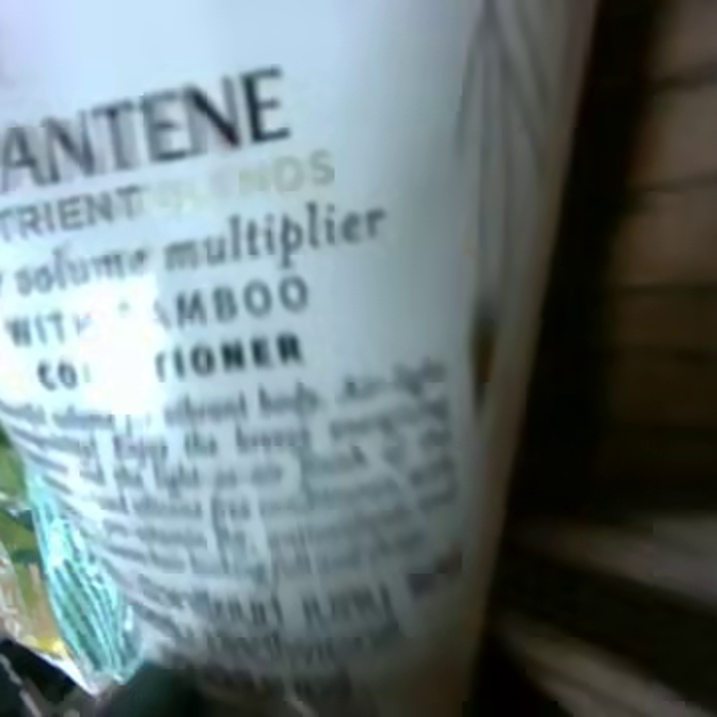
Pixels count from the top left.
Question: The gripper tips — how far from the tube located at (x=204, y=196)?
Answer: 67 millimeters away.

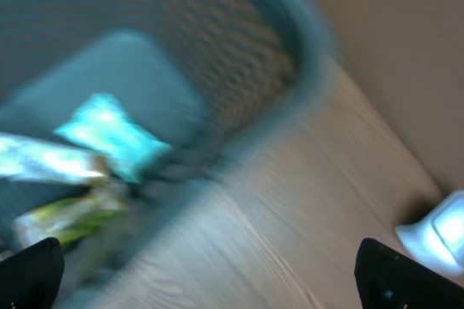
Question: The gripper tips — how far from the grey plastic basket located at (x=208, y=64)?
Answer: 328 millimeters away.

